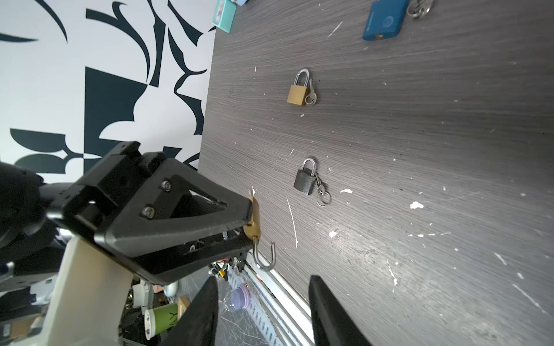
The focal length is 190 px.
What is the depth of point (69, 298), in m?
0.10
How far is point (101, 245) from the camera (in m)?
0.11
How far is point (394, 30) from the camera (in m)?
0.21
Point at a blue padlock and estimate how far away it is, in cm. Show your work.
Position in the image: (387, 11)
Opposite edges: (369, 14), (401, 24)
Apparent size = sqrt((401 - 369)^2 + (24 - 14)^2) = 34 px
Real size ≈ 3.7 cm
Distance from the camera = focal length * real size / apparent size = 190 * 3.7 / 34 = 20.7 cm
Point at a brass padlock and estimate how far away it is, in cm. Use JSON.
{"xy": [299, 90], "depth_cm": 31.3}
